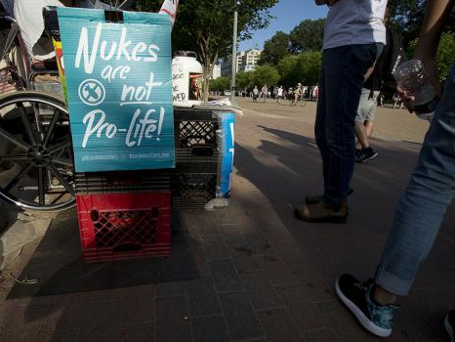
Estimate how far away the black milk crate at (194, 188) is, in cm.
250.6
